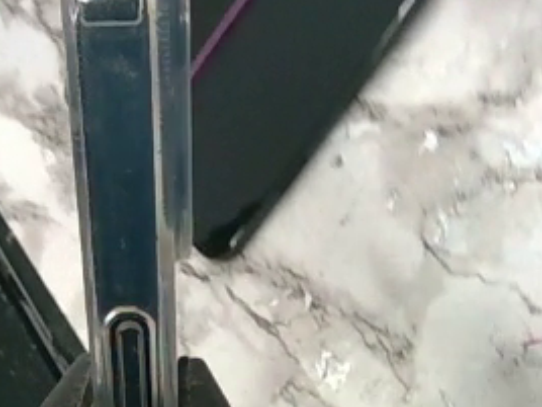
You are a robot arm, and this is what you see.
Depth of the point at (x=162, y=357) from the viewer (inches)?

Its depth is about 3.7 in.

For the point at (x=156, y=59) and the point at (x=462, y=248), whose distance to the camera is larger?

The point at (x=462, y=248), by depth.

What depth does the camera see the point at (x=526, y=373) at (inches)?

That's 10.7 in.

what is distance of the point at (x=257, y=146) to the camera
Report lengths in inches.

The camera is 13.5 in from the point at (x=257, y=146).

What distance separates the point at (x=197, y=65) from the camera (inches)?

I'd estimate 14.5 in.

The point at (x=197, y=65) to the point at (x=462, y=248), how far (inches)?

Roughly 5.9 in in a straight line.

